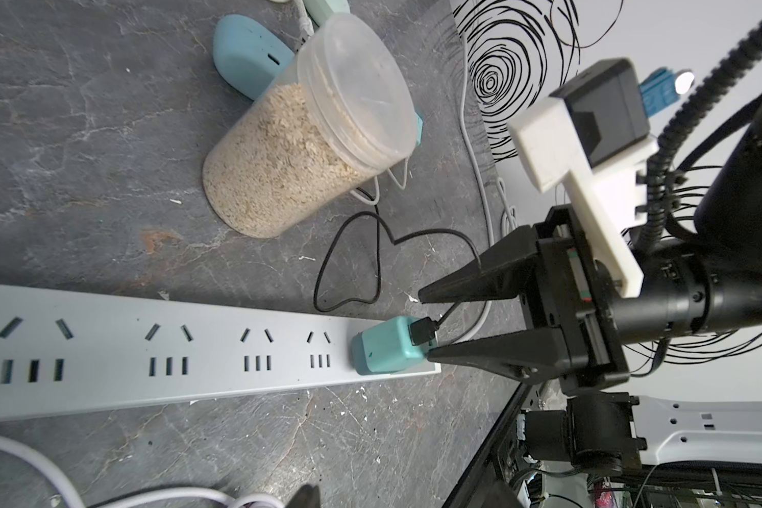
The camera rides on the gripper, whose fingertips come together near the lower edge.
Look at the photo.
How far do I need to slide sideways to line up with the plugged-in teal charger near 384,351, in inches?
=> Left: 0.5 in
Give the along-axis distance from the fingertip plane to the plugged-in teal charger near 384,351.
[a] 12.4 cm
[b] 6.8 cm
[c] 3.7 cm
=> a
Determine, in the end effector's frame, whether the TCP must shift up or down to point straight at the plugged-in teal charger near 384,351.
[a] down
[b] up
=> a
